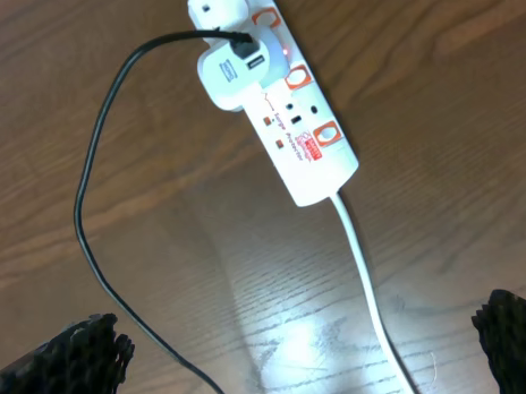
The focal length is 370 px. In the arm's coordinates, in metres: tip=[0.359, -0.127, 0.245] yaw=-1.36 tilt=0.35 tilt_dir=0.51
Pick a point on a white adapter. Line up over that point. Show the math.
White adapter: at (256, 77)
Going straight down, the gripper lands at: (314, 210)
Offset right in the picture ~ -0.044 m
Offset up in the picture ~ 0.110 m
Picture right, in the arm's axes = (cos(yaw), sin(yaw)) = (cos(-1.36), sin(-1.36)) = (0.209, -0.978)
Picture up, in the arm's axes = (-sin(yaw), cos(yaw)) = (0.978, 0.209)
Move = offset right * picture right + offset up * picture up = -0.044 * (0.209, -0.978) + 0.110 * (0.978, 0.209) = (0.098, 0.066) m
Goal = tip + move = (0.359, -0.127) + (0.098, 0.066) = (0.457, -0.061) m
Distance to move = sqrt(0.098**2 + 0.066**2) = 0.118 m
Already lined up (within 0.02 m)? 0.118 >= 0.02, so no
